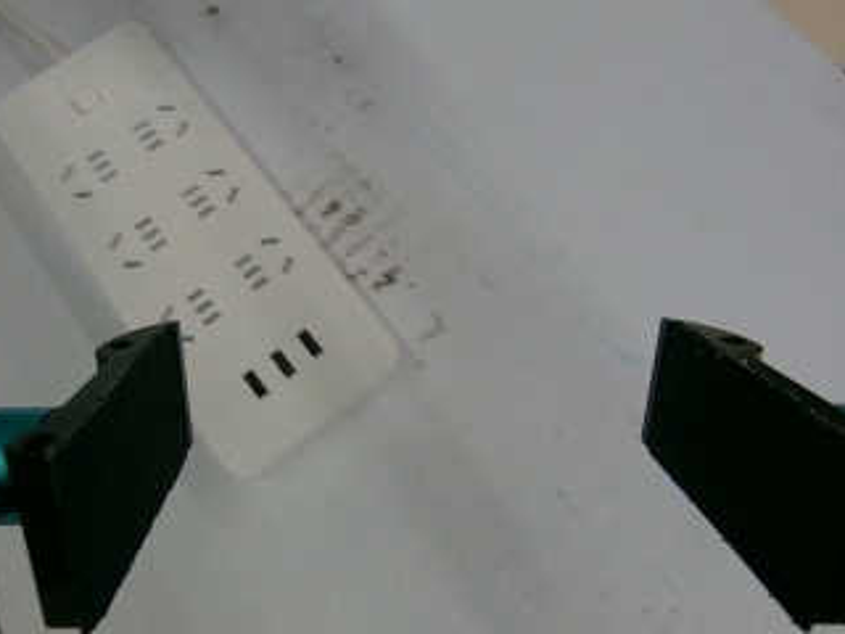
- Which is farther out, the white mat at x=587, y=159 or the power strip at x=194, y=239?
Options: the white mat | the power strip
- the white mat
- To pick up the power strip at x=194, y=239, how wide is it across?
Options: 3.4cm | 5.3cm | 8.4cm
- 8.4cm
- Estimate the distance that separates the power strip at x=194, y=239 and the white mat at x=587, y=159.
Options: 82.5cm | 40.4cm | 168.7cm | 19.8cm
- 19.8cm
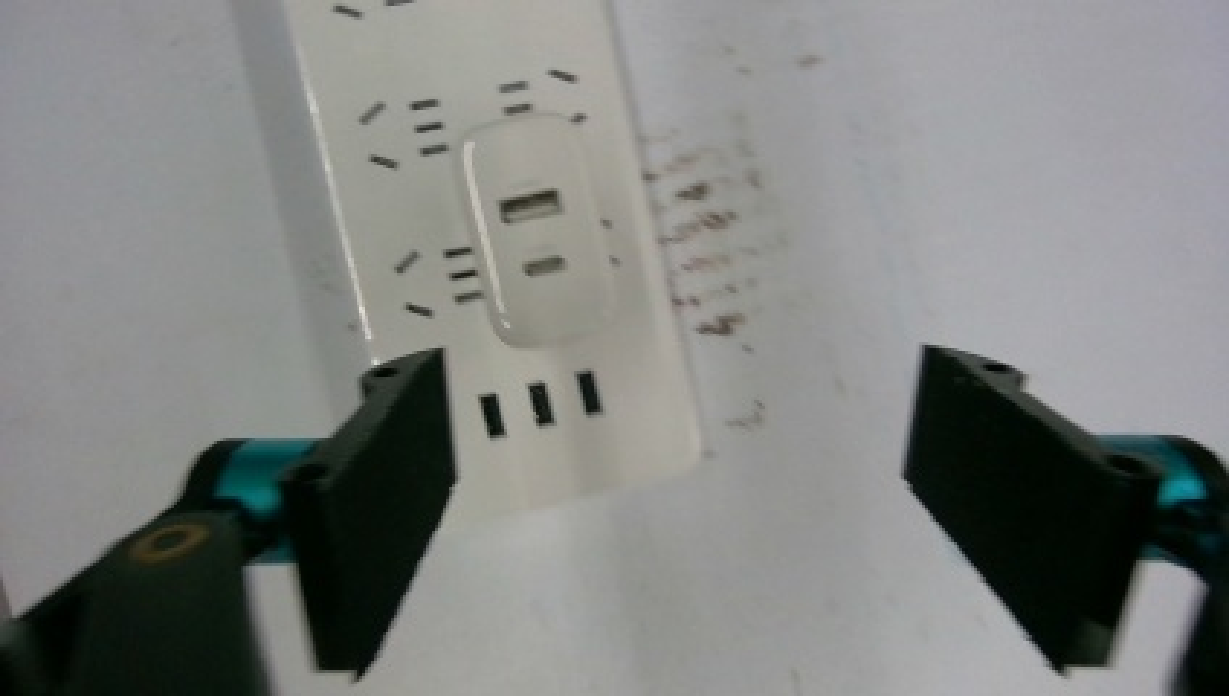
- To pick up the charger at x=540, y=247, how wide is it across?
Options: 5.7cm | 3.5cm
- 3.5cm
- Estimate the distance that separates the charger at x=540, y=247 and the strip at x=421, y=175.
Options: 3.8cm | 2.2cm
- 3.8cm
